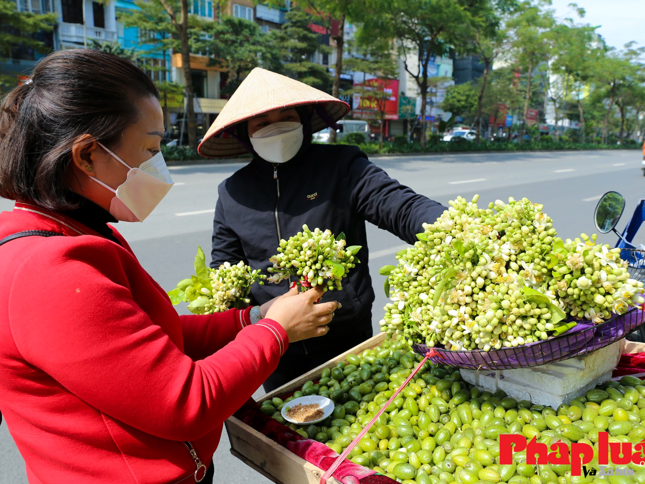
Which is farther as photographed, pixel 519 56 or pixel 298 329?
pixel 519 56

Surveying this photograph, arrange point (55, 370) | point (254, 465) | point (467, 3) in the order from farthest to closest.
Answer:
point (467, 3) > point (254, 465) > point (55, 370)

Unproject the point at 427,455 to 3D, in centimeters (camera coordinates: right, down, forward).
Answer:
(35, 71, 157)

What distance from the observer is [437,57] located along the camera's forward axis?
47935mm

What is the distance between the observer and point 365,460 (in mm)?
1563

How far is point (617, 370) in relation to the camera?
1.92m

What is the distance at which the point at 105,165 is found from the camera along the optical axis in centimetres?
112

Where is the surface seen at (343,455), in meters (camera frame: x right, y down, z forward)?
(0.06, 0.65, 1.44)

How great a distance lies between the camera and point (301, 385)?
2049 mm

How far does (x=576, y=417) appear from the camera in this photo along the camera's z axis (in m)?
1.59

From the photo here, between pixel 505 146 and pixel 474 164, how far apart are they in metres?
13.5

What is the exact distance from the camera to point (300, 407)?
1851 millimetres

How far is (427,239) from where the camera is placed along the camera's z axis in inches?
61.7

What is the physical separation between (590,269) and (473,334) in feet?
1.28

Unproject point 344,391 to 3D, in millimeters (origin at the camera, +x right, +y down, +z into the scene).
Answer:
(91, 623, 1948)

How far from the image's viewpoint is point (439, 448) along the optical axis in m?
1.59

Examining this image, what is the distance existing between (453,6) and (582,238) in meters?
20.4

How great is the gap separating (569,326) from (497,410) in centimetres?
45

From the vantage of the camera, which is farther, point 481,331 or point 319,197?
point 319,197

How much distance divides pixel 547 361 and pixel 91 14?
3125 centimetres

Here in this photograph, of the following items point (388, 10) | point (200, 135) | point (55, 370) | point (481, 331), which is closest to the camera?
point (55, 370)

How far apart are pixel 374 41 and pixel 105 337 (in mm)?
23625

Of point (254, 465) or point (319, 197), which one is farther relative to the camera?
point (319, 197)
